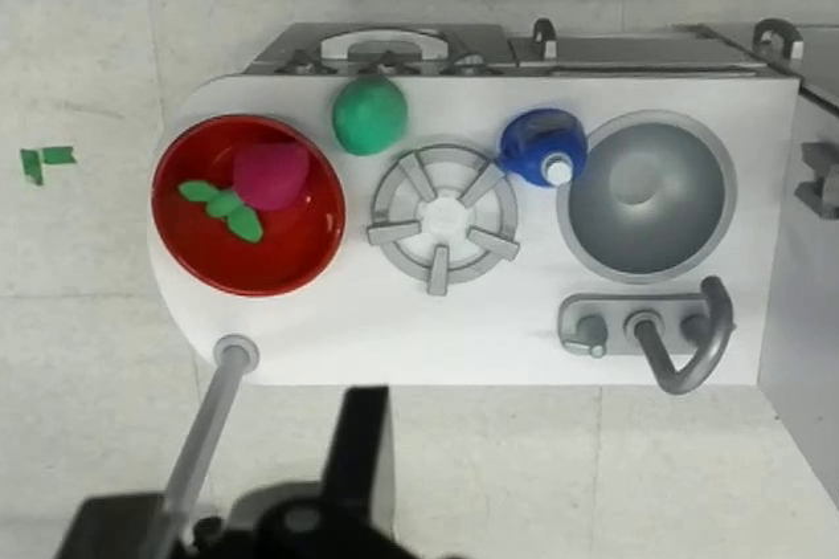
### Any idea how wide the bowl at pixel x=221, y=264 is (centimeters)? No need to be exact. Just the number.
16

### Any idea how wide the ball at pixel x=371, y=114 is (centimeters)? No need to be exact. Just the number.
6

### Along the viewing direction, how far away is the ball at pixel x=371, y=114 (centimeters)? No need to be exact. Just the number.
79

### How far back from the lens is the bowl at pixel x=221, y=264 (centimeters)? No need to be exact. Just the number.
84

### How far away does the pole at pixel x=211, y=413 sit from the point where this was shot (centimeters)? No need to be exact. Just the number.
84

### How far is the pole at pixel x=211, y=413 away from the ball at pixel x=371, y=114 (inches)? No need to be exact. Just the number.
11

